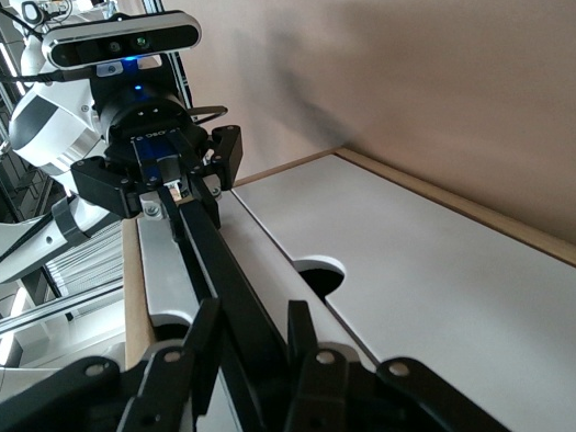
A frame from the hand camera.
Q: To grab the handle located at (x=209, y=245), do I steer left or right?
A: Left
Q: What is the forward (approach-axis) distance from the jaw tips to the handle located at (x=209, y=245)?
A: Around 3.9cm
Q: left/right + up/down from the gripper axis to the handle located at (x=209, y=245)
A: 2.6cm to the left, 2.0cm up
